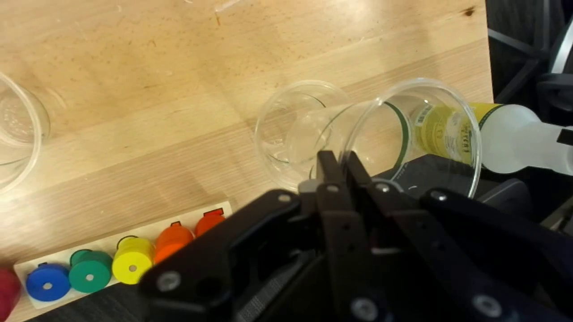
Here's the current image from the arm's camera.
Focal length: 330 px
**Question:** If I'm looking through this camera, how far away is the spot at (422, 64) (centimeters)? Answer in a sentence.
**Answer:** That's 40.0 centimetres.

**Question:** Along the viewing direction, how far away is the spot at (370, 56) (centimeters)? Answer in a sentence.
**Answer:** That's 38.1 centimetres.

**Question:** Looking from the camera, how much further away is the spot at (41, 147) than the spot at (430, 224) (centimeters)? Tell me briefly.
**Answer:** 21.1 centimetres.

